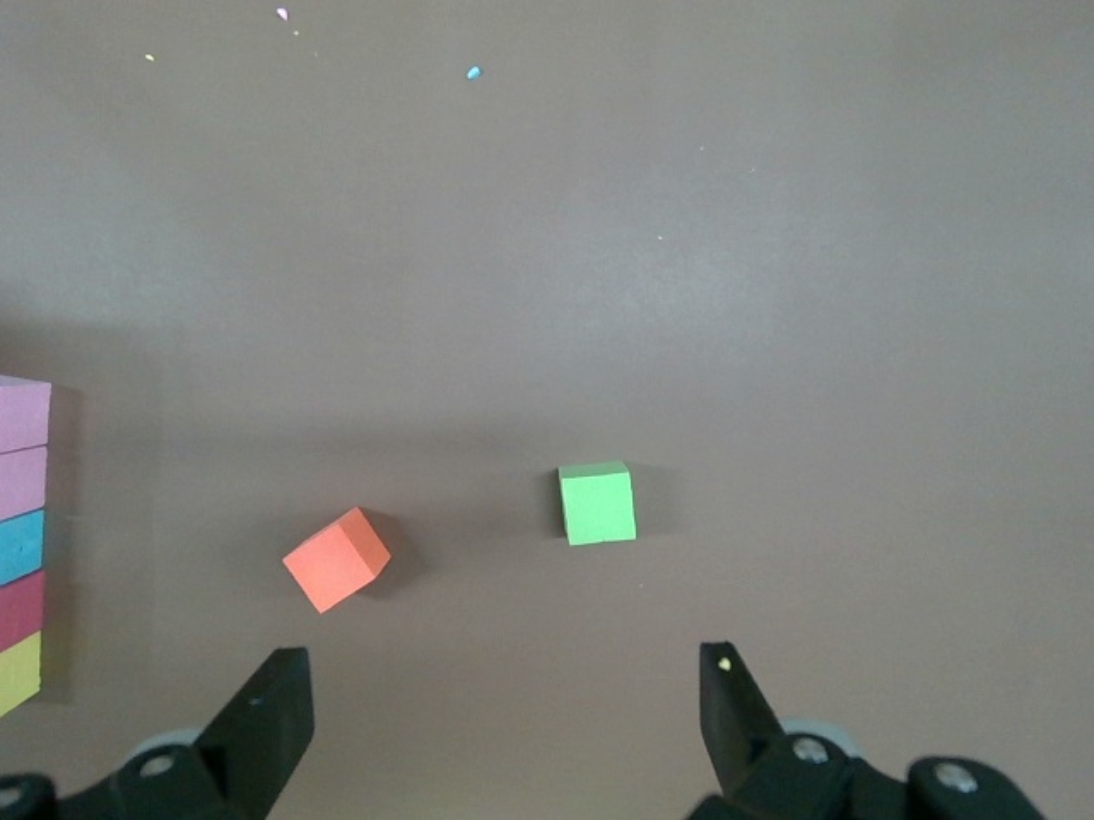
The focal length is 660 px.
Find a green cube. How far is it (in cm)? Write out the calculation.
Position in the image: (599, 499)
Opposite edges: (562, 506), (630, 499)
Apparent span = sqrt((630 - 562)**2 + (506 - 499)**2) = 68 px
Actual span ~ 5.8 cm
Distance from the camera = focal length * actual span / apparent span = 660 * 5.8 / 68 = 56.3 cm
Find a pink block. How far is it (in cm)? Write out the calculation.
Position in the image: (24, 465)
Opposite edges: (23, 450), (23, 513)
Apparent span = 513 - 450 = 63 px
Actual span ~ 5.9 cm
Distance from the camera = focal length * actual span / apparent span = 660 * 5.9 / 63 = 61.8 cm
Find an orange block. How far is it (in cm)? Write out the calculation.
Position in the image: (339, 559)
Opposite edges: (301, 587), (376, 534)
Apparent span = sqrt((376 - 301)**2 + (587 - 534)**2) = 92 px
Actual span ~ 7.9 cm
Distance from the camera = focal length * actual span / apparent span = 660 * 7.9 / 92 = 56.7 cm
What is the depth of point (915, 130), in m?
0.585
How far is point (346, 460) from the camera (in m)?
0.623
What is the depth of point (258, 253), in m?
0.602
